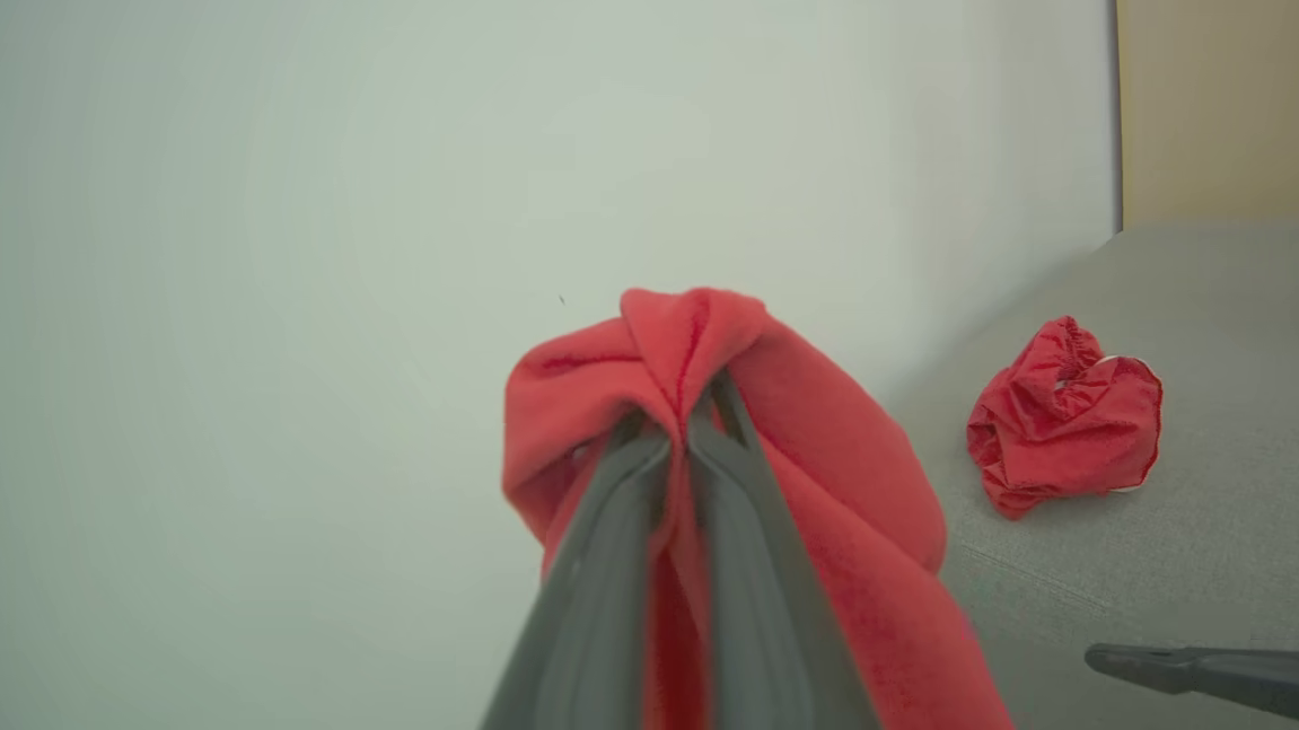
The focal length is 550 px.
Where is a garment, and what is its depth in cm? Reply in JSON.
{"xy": [1065, 423], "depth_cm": 45.1}
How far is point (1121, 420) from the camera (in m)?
0.428
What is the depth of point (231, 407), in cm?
42.1
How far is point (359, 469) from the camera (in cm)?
47.8
